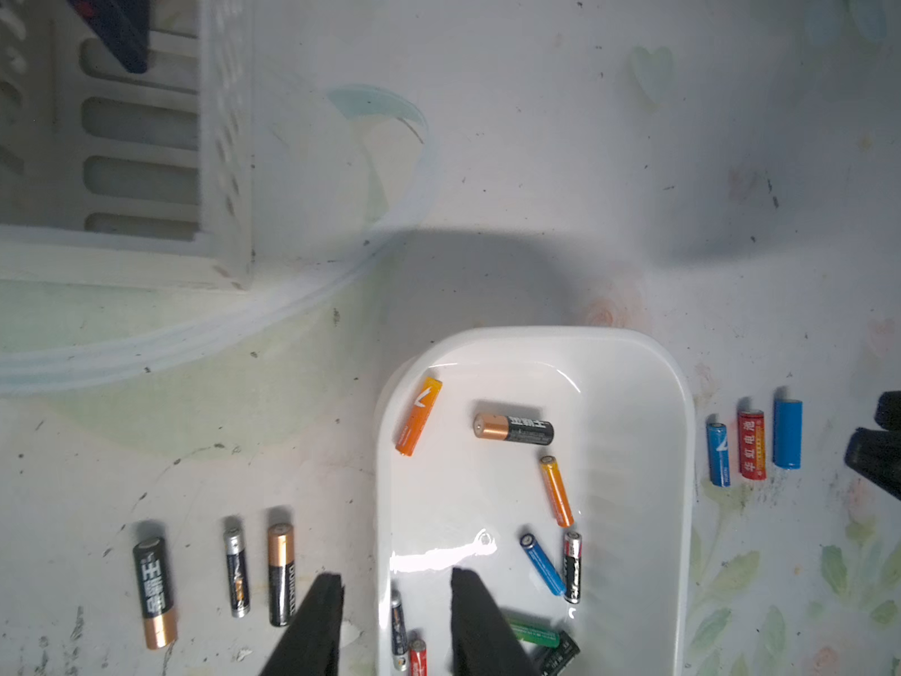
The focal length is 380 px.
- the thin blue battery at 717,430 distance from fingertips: 28.7 centimeters
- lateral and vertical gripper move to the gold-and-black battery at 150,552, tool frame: 12.0 centimeters left, 7.3 centimeters down
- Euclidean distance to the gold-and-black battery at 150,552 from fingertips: 15.4 centimeters
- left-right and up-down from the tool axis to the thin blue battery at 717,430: 22.9 centimeters right, 7.5 centimeters down
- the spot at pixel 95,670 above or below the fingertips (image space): below
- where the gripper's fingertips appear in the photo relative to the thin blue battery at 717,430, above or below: below
